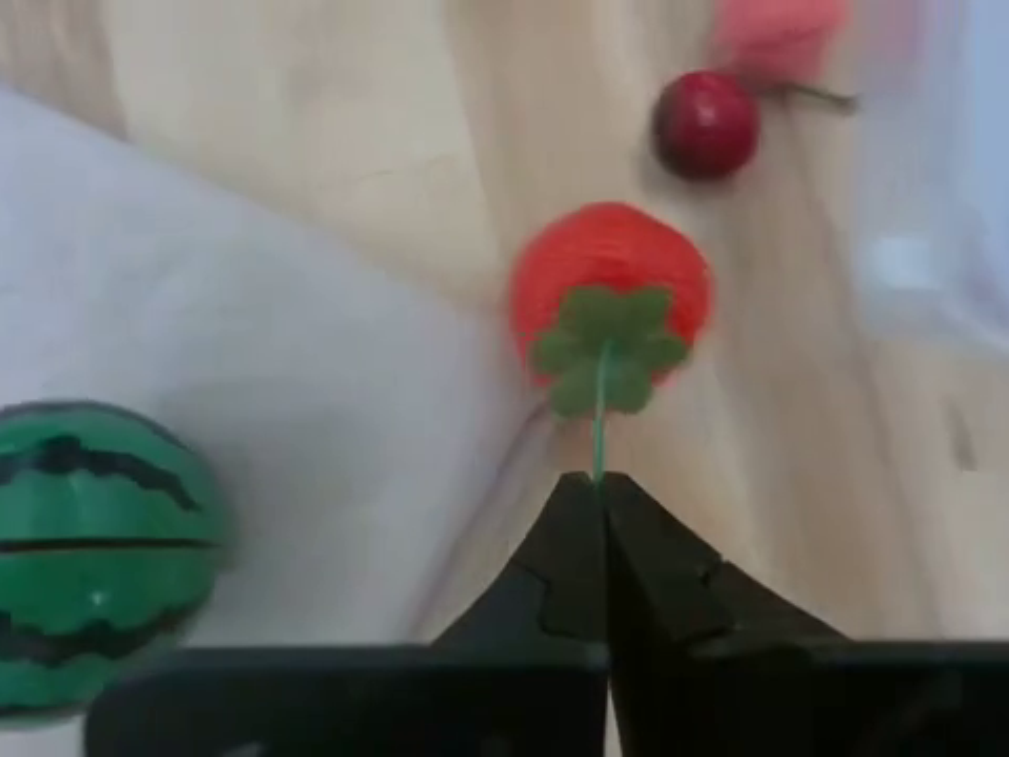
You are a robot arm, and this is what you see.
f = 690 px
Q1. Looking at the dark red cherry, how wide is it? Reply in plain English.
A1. Around 2.3 cm, I'd say.

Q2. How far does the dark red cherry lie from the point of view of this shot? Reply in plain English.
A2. Close to 14.8 cm.

